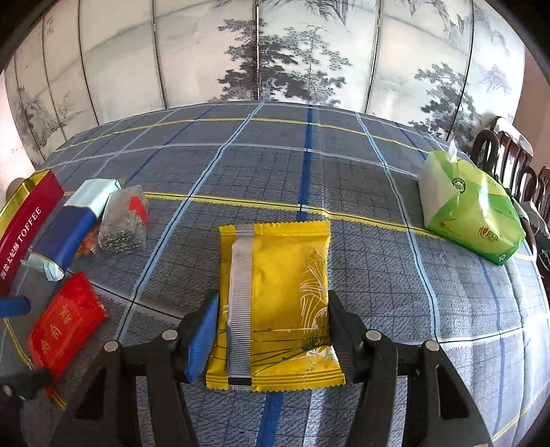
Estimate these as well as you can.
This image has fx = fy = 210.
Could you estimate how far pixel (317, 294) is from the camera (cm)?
About 10.3cm
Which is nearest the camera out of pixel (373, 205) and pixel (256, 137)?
Pixel (373, 205)
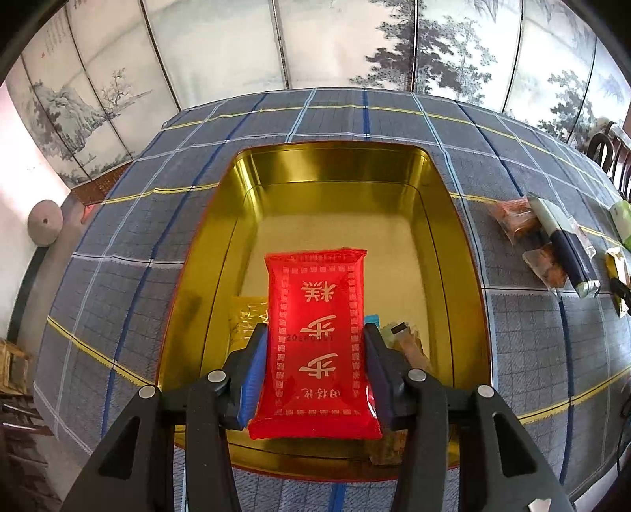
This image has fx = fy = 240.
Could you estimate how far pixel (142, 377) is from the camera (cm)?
About 14.4cm
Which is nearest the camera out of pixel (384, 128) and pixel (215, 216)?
Pixel (215, 216)
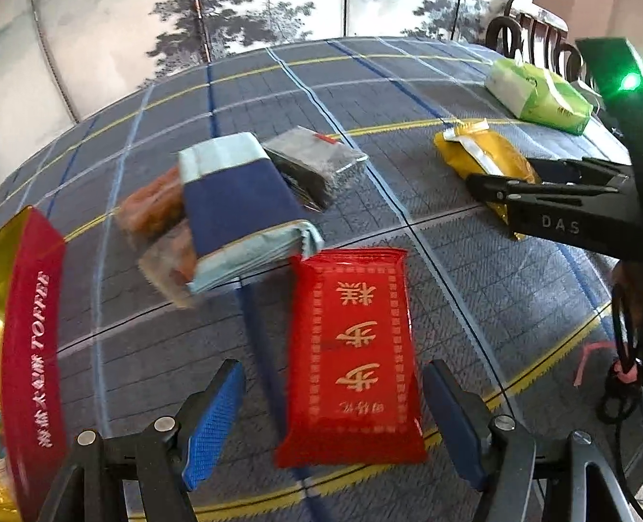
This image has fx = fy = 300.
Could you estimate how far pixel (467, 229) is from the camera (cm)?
About 16.9cm
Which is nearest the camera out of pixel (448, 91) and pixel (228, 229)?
Pixel (228, 229)
